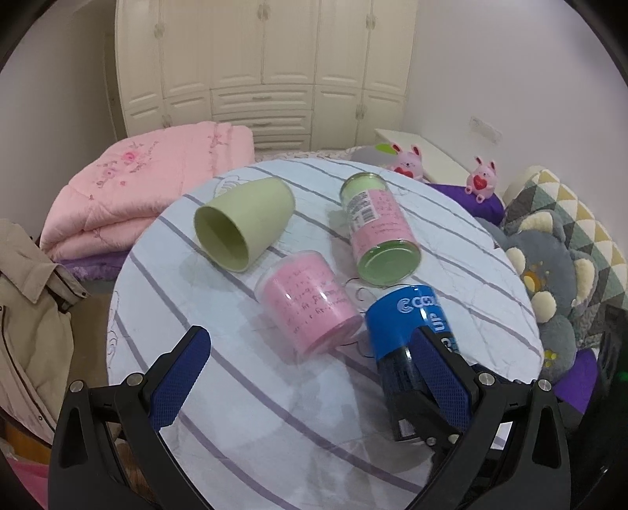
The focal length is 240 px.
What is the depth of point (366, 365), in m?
0.182
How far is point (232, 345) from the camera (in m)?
0.187
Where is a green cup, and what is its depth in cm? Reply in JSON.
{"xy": [262, 201], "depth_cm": 23.5}
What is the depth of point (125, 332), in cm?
17.9
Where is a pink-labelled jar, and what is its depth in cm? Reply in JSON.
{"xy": [299, 293], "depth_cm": 16.9}
